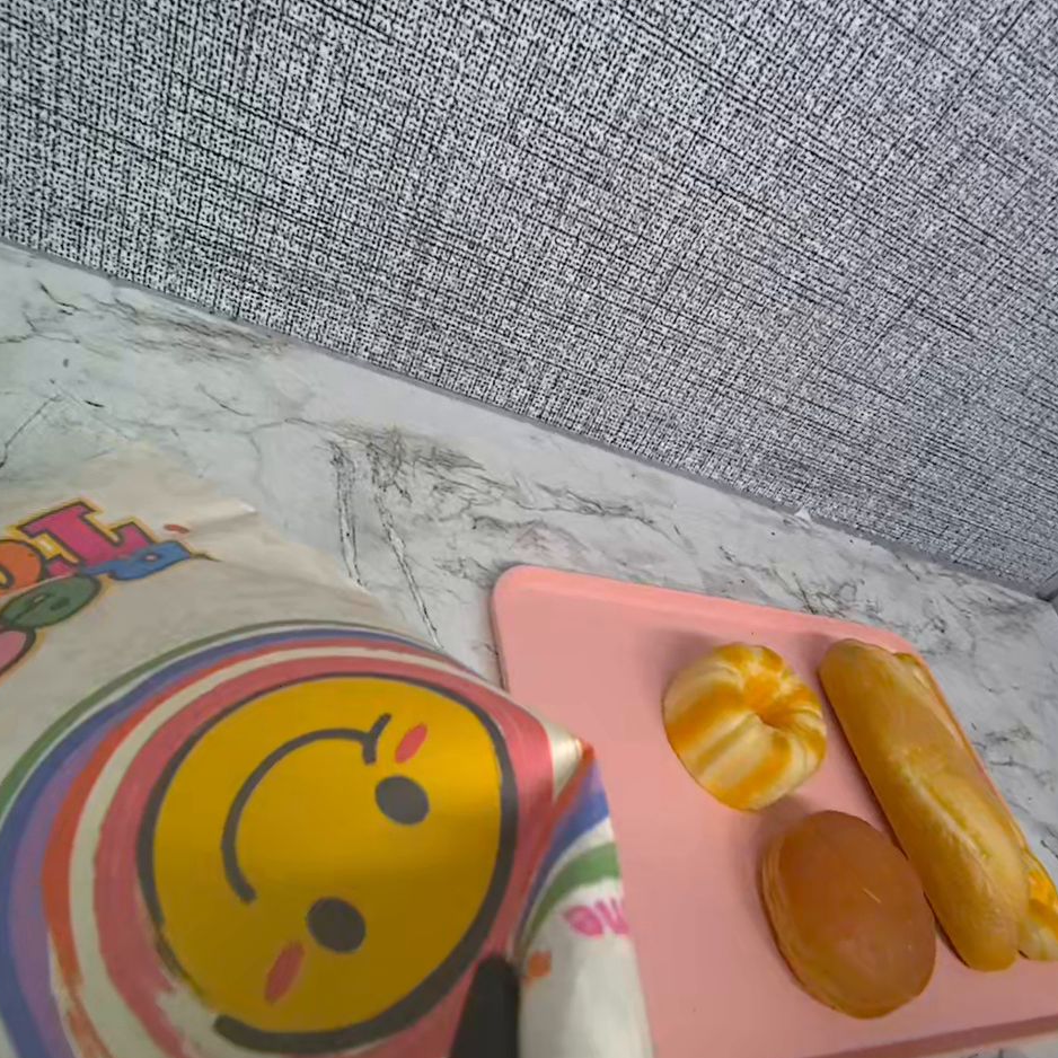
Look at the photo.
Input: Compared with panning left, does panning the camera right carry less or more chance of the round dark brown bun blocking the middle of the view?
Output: more
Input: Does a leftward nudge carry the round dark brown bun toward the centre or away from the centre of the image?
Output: toward the centre
